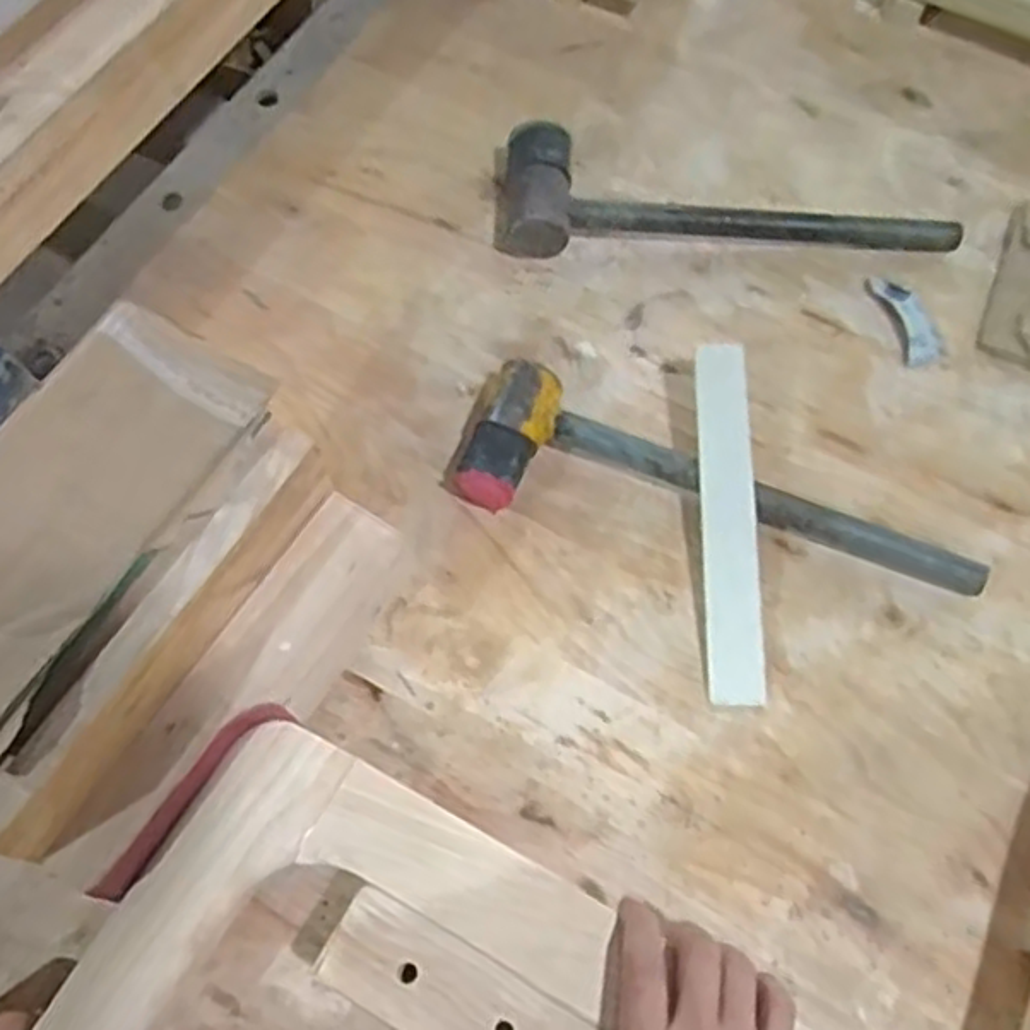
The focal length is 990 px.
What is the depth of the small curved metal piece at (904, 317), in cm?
71.3
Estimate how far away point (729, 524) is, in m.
0.62
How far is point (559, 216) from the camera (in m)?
0.72
